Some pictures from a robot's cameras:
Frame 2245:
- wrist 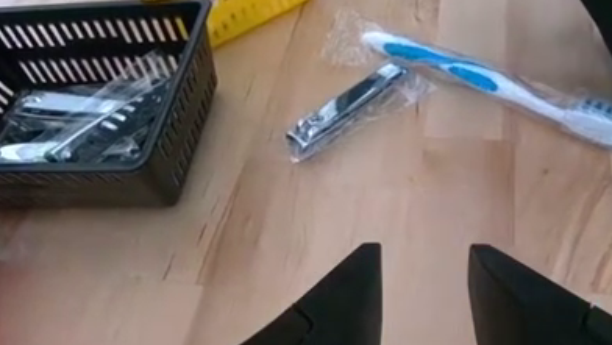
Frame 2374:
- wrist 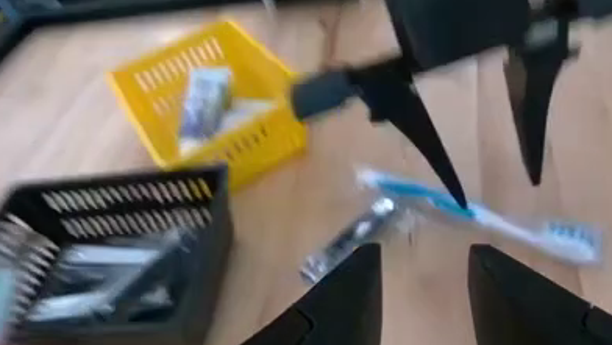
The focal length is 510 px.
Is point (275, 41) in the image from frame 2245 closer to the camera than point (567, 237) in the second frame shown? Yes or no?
no
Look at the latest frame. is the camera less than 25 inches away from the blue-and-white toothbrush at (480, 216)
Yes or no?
yes
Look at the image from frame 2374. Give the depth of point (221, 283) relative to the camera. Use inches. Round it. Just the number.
13
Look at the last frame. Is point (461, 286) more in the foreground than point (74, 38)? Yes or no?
yes
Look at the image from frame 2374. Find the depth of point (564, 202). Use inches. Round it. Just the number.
12
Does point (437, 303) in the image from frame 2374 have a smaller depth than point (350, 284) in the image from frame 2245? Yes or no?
no
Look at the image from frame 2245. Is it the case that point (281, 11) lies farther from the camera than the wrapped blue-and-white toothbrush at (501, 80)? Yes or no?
yes
